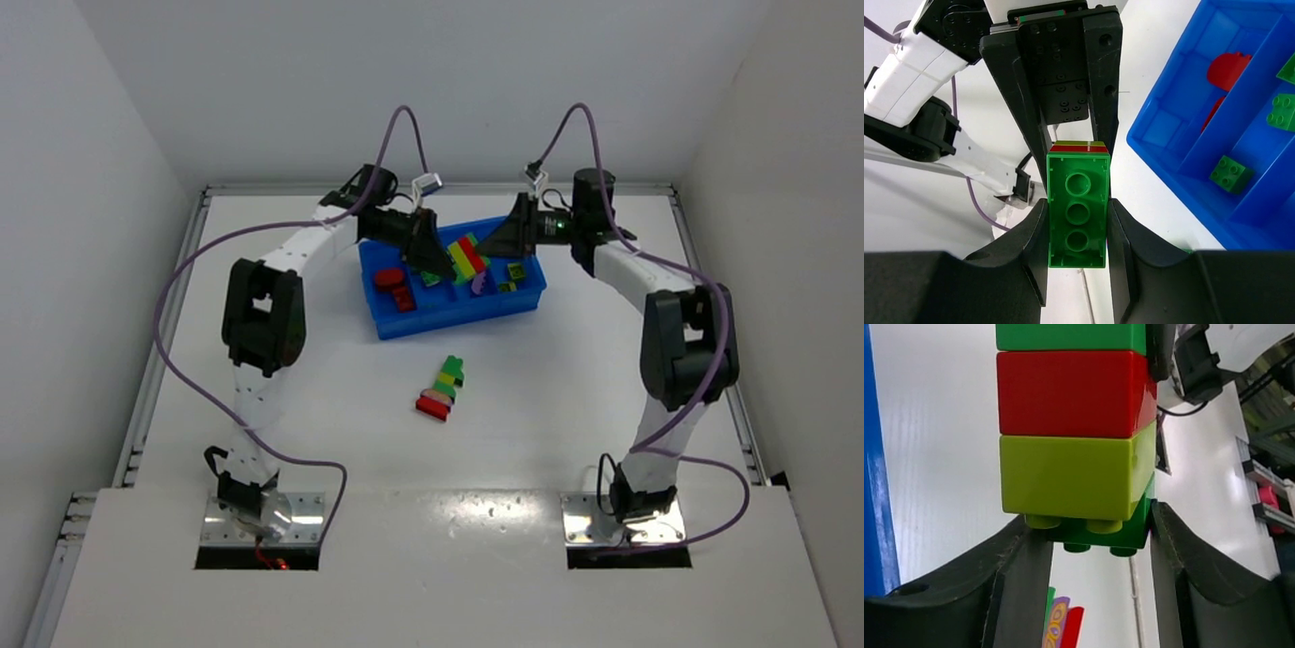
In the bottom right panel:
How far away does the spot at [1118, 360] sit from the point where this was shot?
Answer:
It's roughly 89 mm from the lens.
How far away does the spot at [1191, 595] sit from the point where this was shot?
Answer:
It's roughly 68 mm from the lens.
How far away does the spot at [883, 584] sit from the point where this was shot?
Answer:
It's roughly 206 mm from the lens.
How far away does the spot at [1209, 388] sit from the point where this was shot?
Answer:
It's roughly 515 mm from the lens.
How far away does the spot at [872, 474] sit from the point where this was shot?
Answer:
It's roughly 215 mm from the lens.
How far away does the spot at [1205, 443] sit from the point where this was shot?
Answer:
It's roughly 812 mm from the lens.
